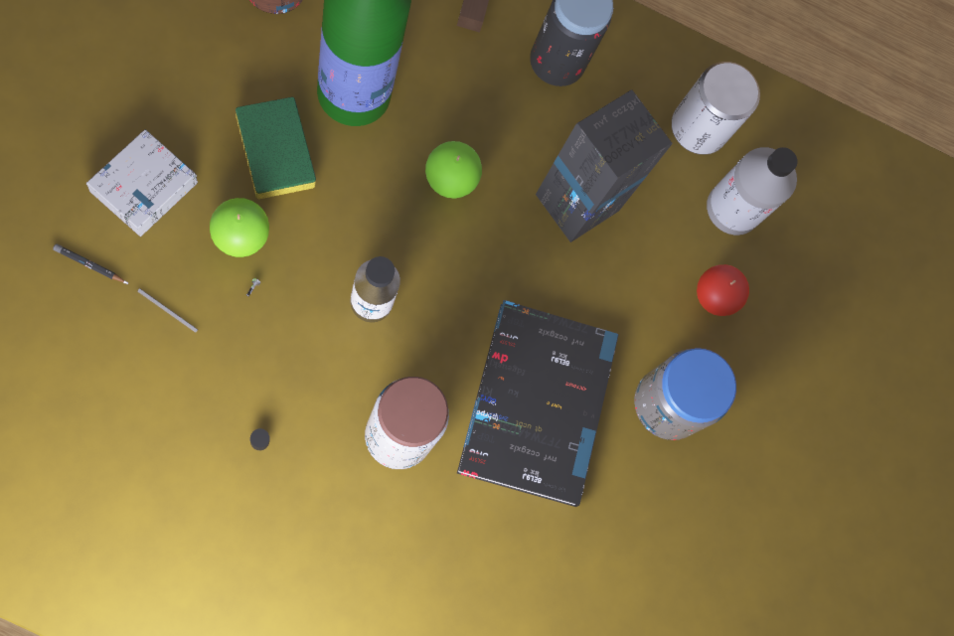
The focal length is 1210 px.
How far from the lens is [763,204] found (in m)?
1.375

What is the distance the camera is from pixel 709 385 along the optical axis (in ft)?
4.263

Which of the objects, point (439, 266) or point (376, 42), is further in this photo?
point (439, 266)

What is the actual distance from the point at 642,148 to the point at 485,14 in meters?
0.355

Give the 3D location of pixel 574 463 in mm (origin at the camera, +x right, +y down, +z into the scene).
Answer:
(109, 162, 1350)

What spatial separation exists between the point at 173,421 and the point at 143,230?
0.218m

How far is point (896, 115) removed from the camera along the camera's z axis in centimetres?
247.8

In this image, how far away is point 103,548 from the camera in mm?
1264

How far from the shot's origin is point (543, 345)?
1380mm

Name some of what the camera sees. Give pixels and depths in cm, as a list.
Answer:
- box (602,165): 125.2 cm
- pencil (87,262): 133.2 cm

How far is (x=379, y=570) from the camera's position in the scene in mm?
1303

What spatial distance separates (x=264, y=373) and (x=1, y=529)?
0.314 m

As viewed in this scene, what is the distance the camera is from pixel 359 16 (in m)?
1.199

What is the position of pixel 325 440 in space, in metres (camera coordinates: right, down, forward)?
(-0.166, 0.135, 1.330)

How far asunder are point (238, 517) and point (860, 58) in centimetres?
176.2

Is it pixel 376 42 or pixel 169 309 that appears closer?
pixel 376 42

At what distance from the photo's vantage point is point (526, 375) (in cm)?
136.8
